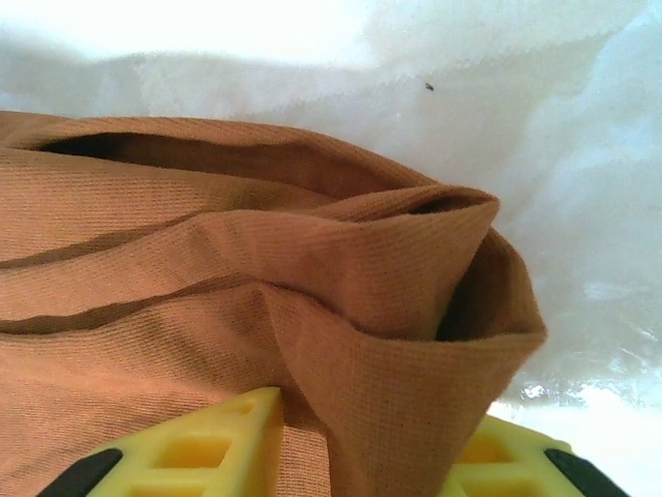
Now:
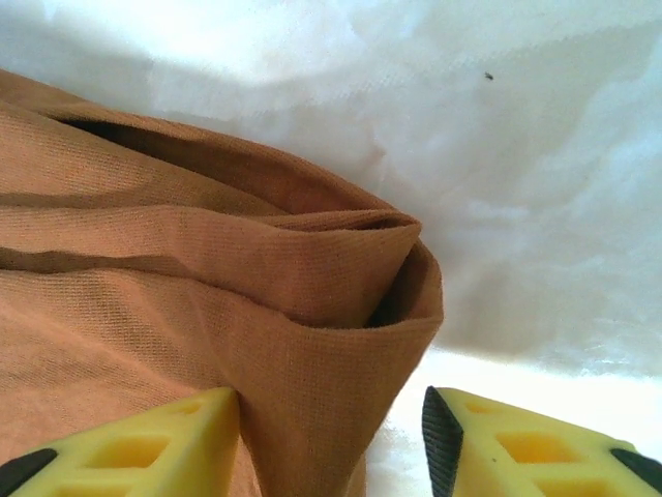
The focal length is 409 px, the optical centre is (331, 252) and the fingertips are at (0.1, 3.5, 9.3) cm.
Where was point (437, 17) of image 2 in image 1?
[381, 17]
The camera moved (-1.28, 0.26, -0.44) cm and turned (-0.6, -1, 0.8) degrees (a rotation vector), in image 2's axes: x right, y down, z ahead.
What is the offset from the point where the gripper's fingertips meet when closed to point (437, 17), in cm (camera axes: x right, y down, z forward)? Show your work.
In image 1: (381, 17)
Lens distortion: small
Without the rotation = (381, 17) rotated by (0.6, 1, -0.8) degrees = (385, 10)
Disparity in x = 385 - 437 = -52 px
Pixels from centre = 385 - 331 = 54 px
Depth = (focal length × move right - pixels from centre × move ahead) / disparity = (409 × (-1.28) - 54 × (-0.44)) / (-52) = (-523.52 - (-23.76)) / (-52) = -499.76 / (-52) = 9.6 cm
Right of the camera = (x - centre x) × depth / focal length = (437 - 331) × 9.6 / 409 = 2.5 cm
Down from the camera = (y - centre y) × depth / focal length = (17 - 252) × 9.6 / 409 = -5.5 cm
From the fingertips = (right, down, depth) - fingertips = (2.5, -5.5, 9.6) - (0.1, 3.5, 9.3) = (2.4, -9.0, 0.3) cm
Between the fingers? no
